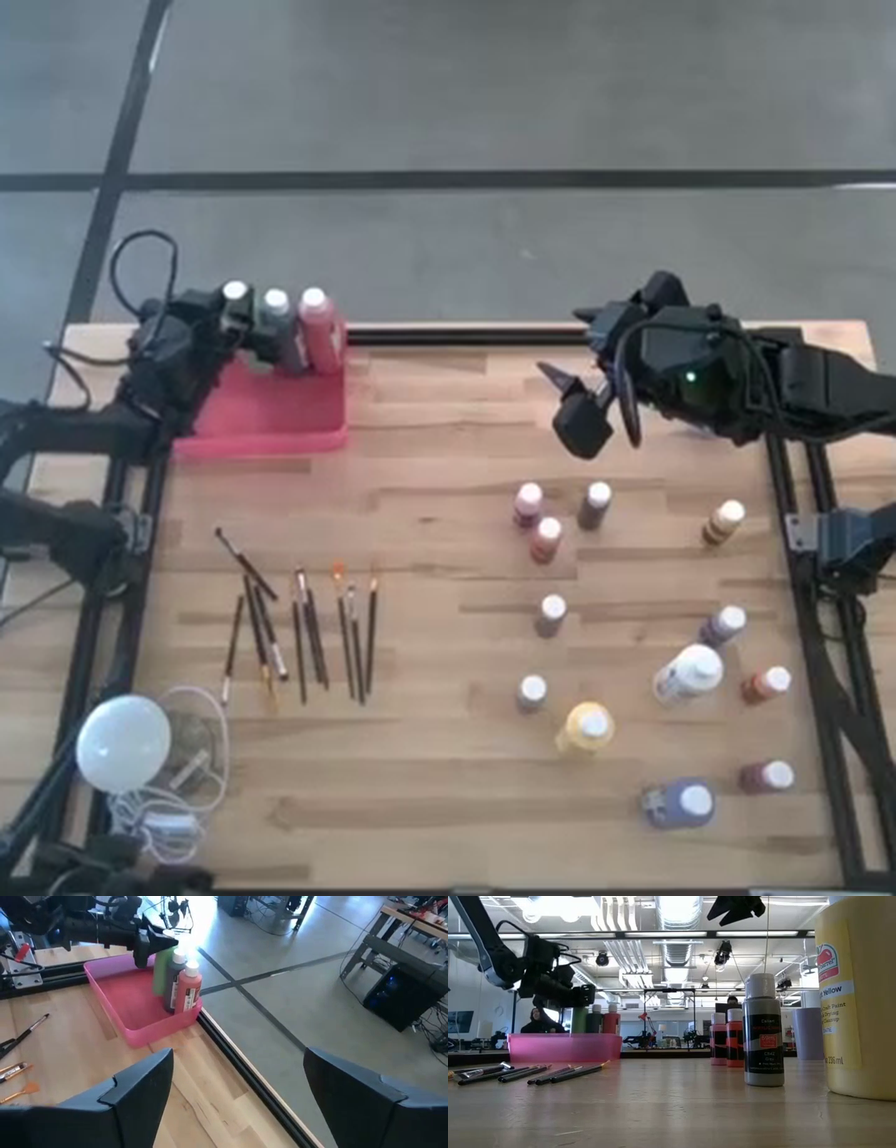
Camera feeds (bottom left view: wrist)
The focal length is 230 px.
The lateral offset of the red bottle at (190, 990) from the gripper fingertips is 8 centimeters left.
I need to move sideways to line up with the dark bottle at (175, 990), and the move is 12 centimeters left.
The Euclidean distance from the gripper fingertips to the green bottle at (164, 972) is 45 centimeters.
